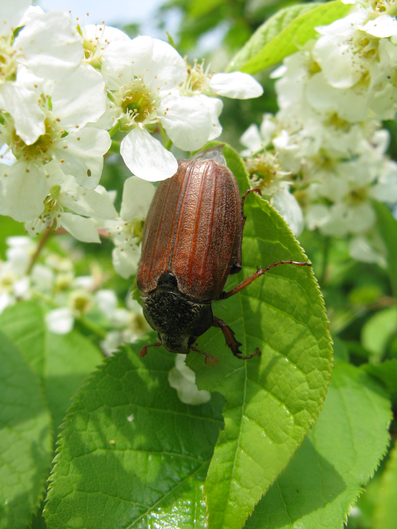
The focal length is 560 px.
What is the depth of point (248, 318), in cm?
6.5
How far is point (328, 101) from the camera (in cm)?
8.2
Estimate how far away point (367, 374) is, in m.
0.08
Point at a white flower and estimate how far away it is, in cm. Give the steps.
Pixel: (152, 104)
Opposite edges: (133, 39), (172, 175)
Apparent span = sqrt((172 - 133)**2 + (175 - 39)**2) = 141 px
Actual span ~ 1.7 cm
Distance from the camera = focal length * actual span / apparent span = 560 * 1.7 / 141 = 6.8 cm
